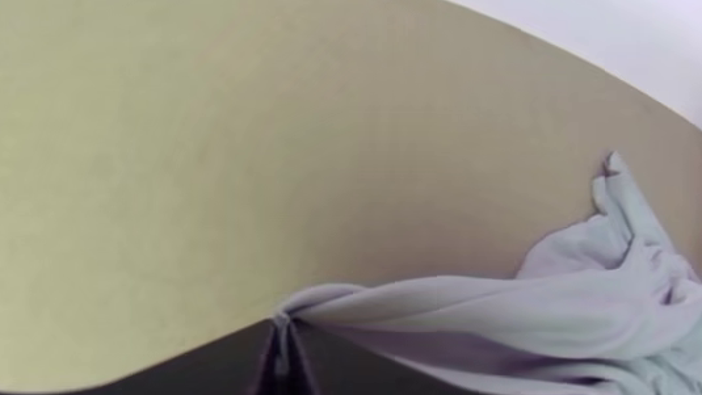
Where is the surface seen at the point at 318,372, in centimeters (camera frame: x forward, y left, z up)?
(6.5, 0.4, -2.6)

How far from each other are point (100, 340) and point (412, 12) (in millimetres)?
447

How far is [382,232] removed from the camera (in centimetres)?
32.4

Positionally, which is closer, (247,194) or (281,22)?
(247,194)

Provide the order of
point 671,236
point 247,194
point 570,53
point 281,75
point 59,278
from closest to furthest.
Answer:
point 59,278 → point 247,194 → point 281,75 → point 671,236 → point 570,53

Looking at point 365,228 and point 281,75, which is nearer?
point 365,228

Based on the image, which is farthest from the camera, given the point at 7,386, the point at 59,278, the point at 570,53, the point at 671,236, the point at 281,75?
the point at 570,53

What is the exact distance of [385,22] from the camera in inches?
17.75

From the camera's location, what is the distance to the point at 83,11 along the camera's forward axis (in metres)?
0.319

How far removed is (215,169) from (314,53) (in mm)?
154

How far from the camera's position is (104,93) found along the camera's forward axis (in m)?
0.291

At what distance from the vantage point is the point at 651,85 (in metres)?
0.710

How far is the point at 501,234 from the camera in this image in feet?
1.210

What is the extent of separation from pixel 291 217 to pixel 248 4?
0.724ft

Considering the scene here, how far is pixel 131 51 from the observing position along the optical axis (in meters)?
0.317

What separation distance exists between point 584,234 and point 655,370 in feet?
0.508

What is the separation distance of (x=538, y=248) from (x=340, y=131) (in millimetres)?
201

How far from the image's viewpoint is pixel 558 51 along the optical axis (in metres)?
0.593

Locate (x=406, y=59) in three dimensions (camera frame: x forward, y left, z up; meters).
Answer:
(0.431, -0.057, 0.135)

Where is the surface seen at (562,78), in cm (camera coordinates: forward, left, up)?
(55.5, -29.1, 16.1)

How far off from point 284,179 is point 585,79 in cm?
50.9

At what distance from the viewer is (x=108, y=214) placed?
25.3 cm
